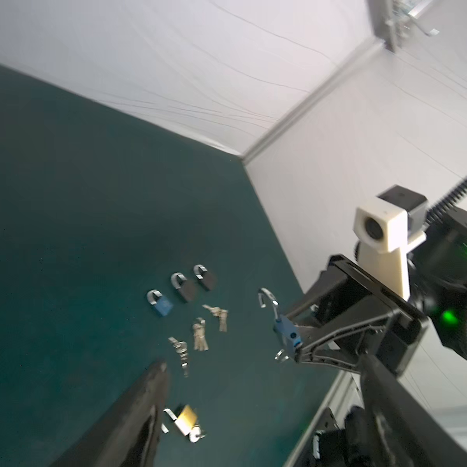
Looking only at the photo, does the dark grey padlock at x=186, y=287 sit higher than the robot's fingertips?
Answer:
Yes.
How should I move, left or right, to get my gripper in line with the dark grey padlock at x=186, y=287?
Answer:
For the dark grey padlock at x=186, y=287, it's left.
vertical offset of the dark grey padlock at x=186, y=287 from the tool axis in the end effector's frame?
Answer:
Shift 21.4 cm down.
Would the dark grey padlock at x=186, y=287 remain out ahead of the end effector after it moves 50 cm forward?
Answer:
No.
